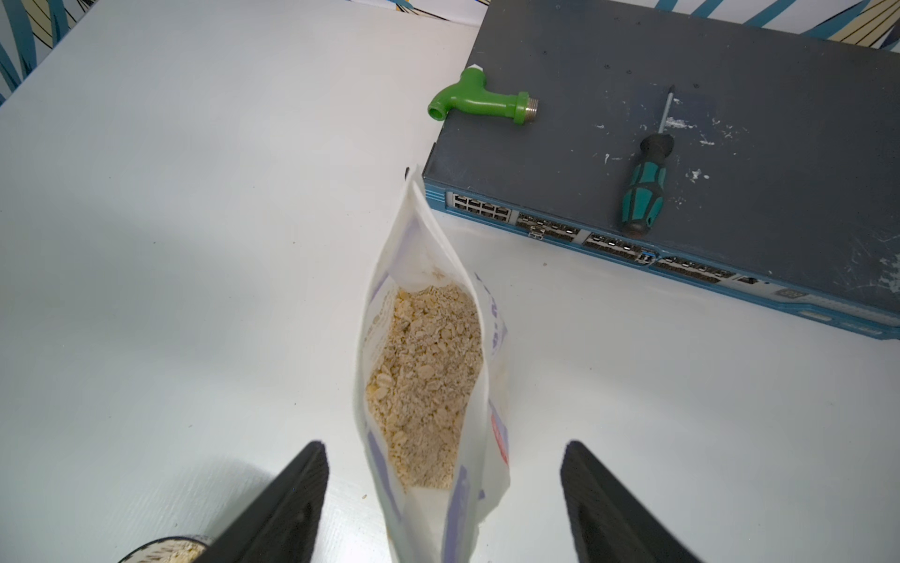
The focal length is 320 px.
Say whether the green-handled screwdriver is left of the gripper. no
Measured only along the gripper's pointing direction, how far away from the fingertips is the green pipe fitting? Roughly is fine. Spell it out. twenty-nine centimetres
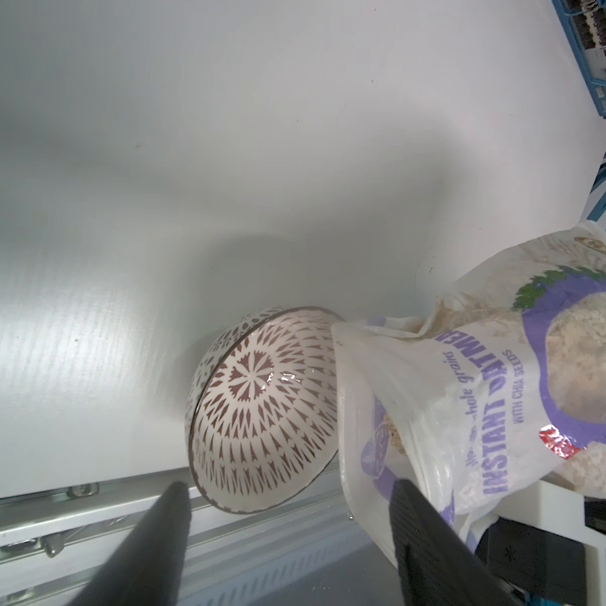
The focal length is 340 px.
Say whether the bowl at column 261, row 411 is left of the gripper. yes
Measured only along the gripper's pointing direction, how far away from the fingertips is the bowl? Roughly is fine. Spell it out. eleven centimetres
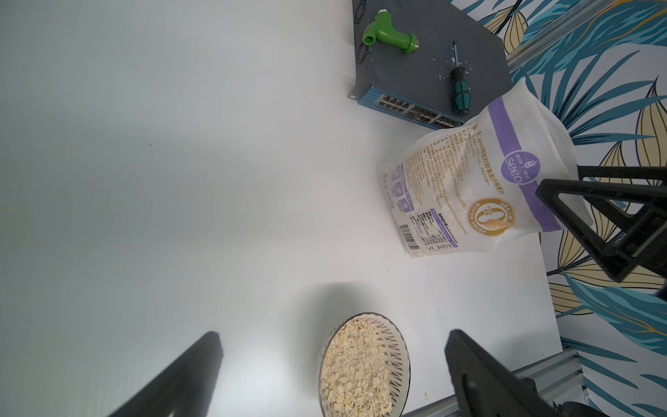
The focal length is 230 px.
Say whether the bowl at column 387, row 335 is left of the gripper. no
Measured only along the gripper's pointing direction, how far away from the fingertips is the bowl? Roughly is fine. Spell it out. twelve centimetres
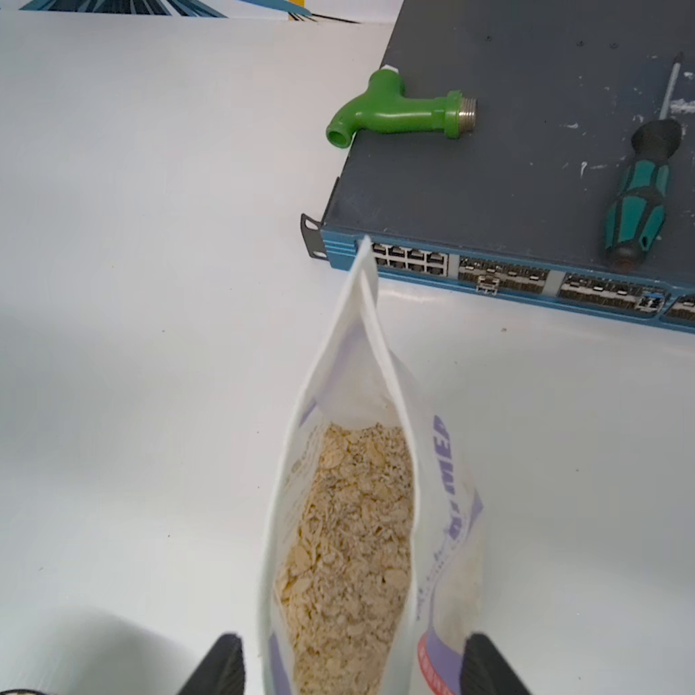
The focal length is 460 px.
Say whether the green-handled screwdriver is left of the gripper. no
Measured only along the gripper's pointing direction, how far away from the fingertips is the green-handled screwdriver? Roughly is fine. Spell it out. twenty-one centimetres
